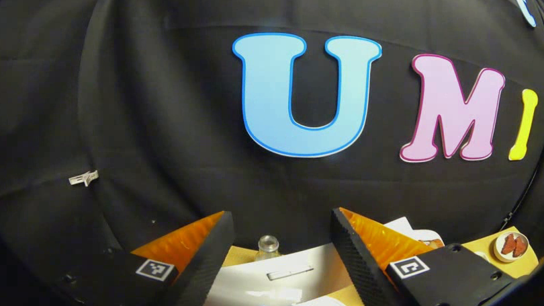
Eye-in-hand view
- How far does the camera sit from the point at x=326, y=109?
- 17.2 in.
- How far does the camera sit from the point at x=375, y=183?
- 18.7 in.
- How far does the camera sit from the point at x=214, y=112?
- 18.6 in.
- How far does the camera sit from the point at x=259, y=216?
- 21.8 in.
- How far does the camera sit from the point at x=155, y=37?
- 16.2 in.
